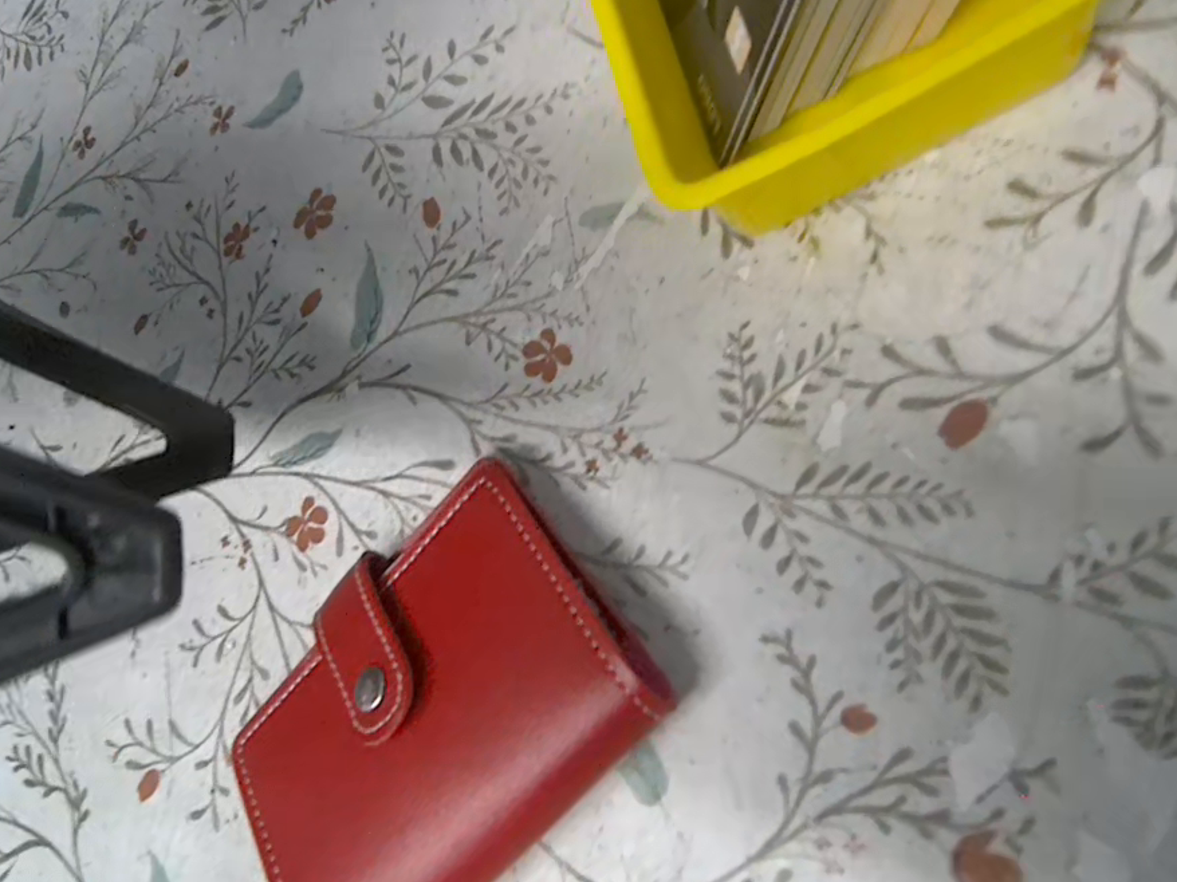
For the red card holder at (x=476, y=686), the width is 7 cm.
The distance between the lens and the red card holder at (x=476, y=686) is 20 cm.
